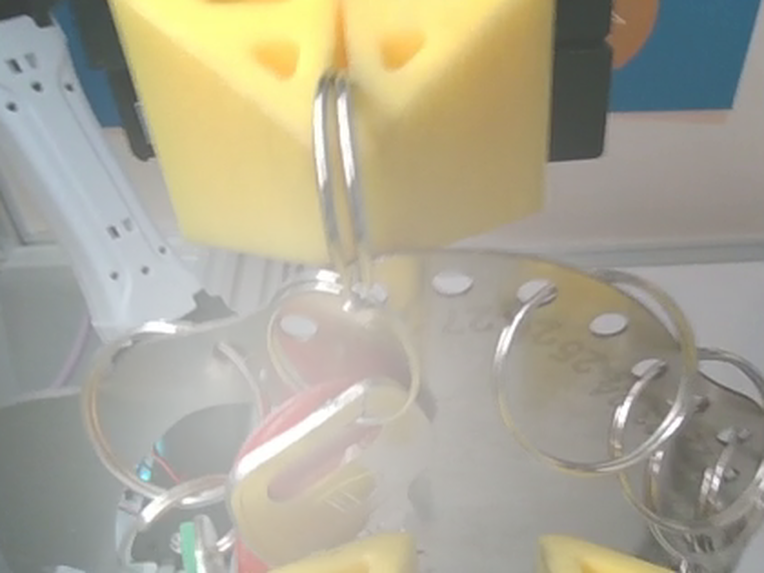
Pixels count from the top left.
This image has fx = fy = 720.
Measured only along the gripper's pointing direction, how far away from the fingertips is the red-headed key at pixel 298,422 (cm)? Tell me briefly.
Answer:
0.6 cm forward.
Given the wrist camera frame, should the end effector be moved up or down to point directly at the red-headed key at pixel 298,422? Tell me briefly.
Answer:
Up, toward the red-headed key at pixel 298,422.
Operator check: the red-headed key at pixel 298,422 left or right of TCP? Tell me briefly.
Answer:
Left, I think.
